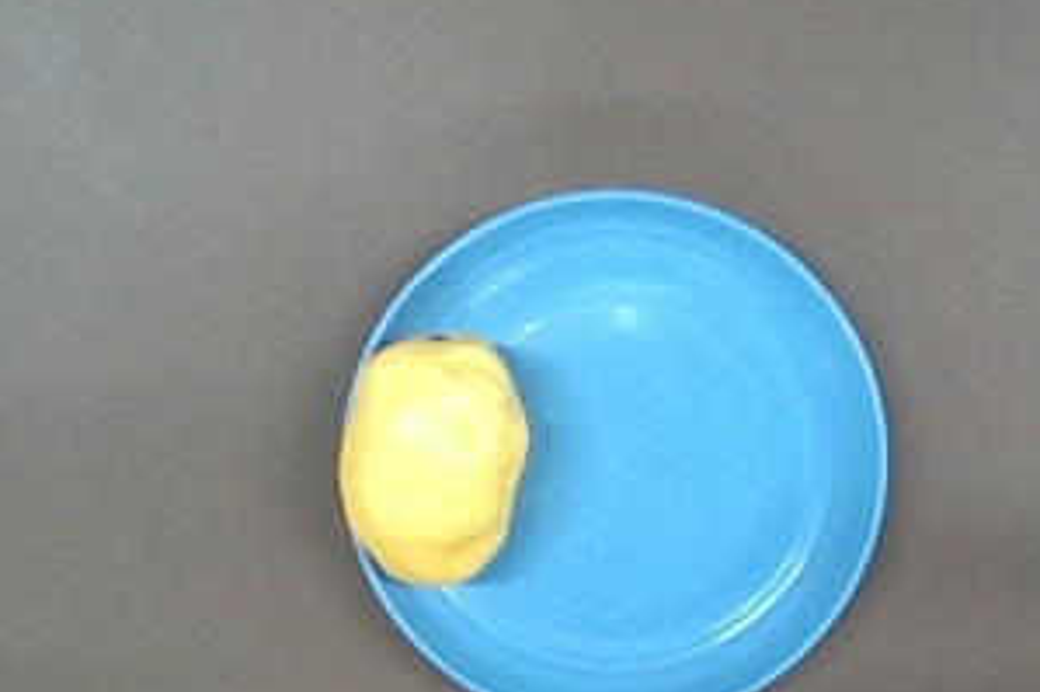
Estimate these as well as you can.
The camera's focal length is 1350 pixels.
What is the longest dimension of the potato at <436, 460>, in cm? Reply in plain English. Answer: The maximum extent of the potato at <436, 460> is roughly 8.7 centimeters.
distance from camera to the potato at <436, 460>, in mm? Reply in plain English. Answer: Looking through the camera, the potato at <436, 460> is about 452 millimeters away.
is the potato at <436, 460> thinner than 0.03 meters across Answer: no
